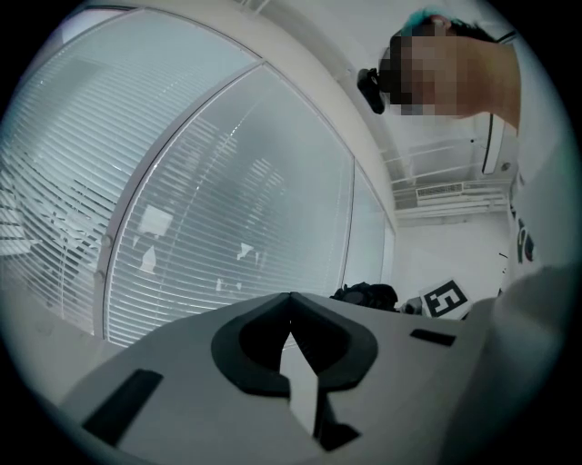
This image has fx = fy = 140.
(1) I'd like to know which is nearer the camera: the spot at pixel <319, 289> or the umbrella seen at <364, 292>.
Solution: The umbrella seen at <364, 292> is closest.
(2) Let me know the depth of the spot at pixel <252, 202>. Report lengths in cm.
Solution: Estimated at 48.3 cm.
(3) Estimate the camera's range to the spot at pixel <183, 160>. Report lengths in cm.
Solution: Depth: 32.6 cm.
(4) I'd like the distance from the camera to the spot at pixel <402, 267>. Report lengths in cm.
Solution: 222.5 cm, roughly.
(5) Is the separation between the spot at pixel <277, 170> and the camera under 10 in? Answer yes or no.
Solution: no
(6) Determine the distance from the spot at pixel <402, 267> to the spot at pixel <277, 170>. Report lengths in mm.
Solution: About 2957 mm.
